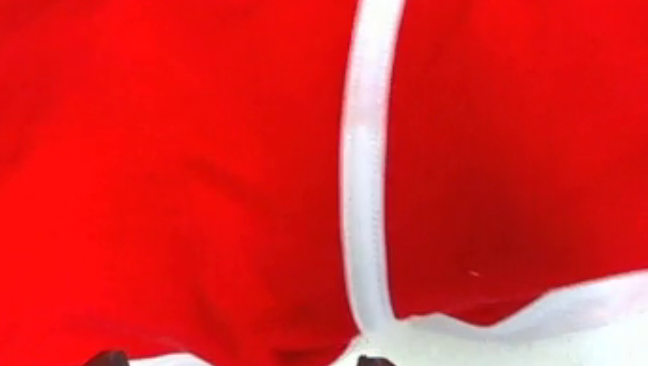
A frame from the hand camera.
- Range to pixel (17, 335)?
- I'd estimate 21.6 cm.
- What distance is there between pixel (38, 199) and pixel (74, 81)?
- Straight line: 3.3 cm.
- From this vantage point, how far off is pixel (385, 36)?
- Estimated at 20.0 cm.
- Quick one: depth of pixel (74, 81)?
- It's 19.9 cm away.
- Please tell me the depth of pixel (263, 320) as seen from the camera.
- Somewhere near 20.8 cm.
